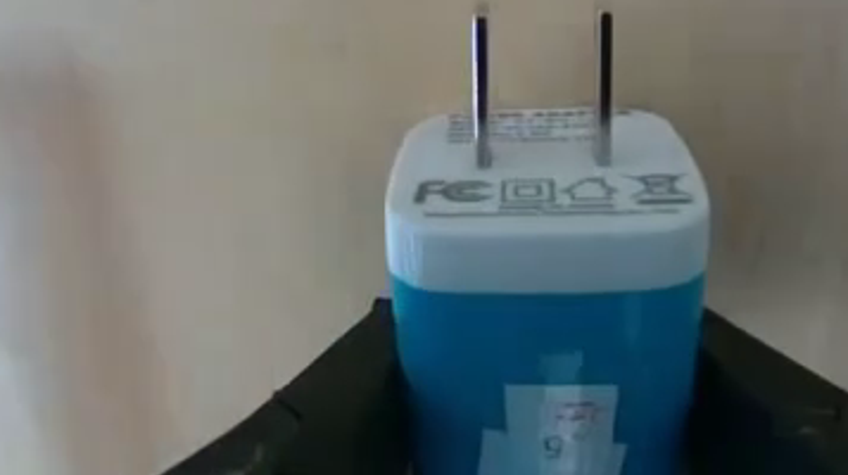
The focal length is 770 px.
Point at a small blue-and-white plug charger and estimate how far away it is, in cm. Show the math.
Location: (547, 198)
Edges: (387, 263), (703, 270)
Apparent size = √((703 - 387)² + (270 - 263)²) = 316 px
Physical size ≈ 3.0 cm
Distance from the camera = focal length × physical size / apparent size = 770 × 3.0 / 316 = 7.3 cm
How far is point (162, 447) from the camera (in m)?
0.137
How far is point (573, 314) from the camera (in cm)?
7.3
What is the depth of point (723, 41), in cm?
9.9
